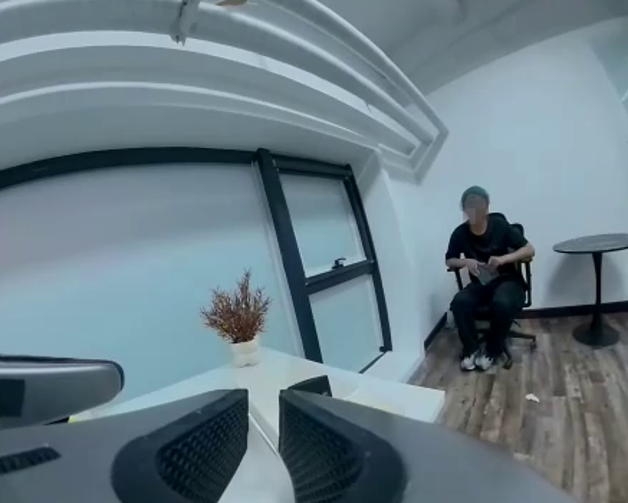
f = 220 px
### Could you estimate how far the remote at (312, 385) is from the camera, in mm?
186 millimeters

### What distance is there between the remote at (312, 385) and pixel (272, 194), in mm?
1220 millimeters

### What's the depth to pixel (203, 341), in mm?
901 millimeters

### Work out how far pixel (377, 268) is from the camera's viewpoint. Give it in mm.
1922 millimeters

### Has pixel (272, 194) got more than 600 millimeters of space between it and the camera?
Yes

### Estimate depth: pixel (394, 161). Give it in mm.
2261 millimeters

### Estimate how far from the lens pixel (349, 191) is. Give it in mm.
1966 millimeters

